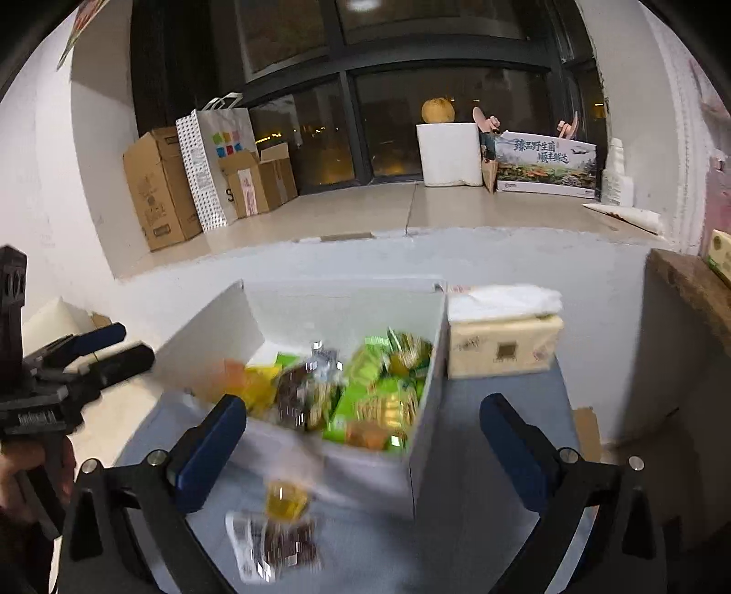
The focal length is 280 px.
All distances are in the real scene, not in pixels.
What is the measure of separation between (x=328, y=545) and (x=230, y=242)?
58.4 centimetres

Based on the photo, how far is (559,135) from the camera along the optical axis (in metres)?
0.501

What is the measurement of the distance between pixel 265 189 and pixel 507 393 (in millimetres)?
798

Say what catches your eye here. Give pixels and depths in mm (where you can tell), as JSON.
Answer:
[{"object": "tissue pack", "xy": [502, 348], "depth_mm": 278}, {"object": "wooden shelf", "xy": [685, 282]}, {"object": "white open-topped box", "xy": [356, 471], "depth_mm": 146}, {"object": "foam box", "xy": [449, 155], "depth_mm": 625}]

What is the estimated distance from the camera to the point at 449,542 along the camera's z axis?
6.51 inches

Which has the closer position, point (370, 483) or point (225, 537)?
point (370, 483)

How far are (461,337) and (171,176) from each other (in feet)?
2.897

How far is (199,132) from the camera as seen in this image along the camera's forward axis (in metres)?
0.591

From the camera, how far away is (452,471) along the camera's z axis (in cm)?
22.3

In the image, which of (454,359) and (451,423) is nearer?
(451,423)

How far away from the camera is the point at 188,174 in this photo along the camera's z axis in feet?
2.218

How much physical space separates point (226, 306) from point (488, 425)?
0.360 metres

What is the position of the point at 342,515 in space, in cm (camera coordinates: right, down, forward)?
(-1.6, 17.8, 20.3)

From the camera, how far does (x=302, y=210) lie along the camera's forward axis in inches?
27.02

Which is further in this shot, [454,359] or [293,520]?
[454,359]

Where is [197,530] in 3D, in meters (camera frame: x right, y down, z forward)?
(-0.167, 0.221, 0.186)

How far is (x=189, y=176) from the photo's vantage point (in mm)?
679

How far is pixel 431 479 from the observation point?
8.69 inches
